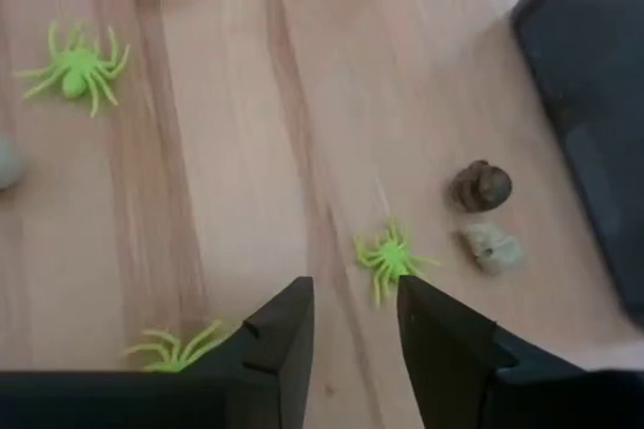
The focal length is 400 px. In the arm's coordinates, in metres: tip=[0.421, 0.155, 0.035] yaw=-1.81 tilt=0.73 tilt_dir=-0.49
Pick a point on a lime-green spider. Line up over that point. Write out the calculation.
Lime-green spider: at (78, 65)
Spot straight below the gripper: (329, 302)
Offset right in the picture ~ -0.086 m
Offset up in the picture ~ 0.070 m
Picture right, in the arm's axes = (cos(yaw), sin(yaw)) = (cos(-1.81), sin(-1.81)) = (-0.237, -0.972)
Picture up, in the arm's axes = (-sin(yaw), cos(yaw)) = (0.972, -0.237)
Move = offset right * picture right + offset up * picture up = -0.086 * (-0.237, -0.972) + 0.070 * (0.972, -0.237) = (0.088, 0.067) m
Target = tip + move = (0.421, 0.155) + (0.088, 0.067) = (0.509, 0.222) m
Length of the move = sqrt(0.088**2 + 0.067**2) = 0.111 m
Lined up already (within 0.02 m)? 0.111 >= 0.02, so no
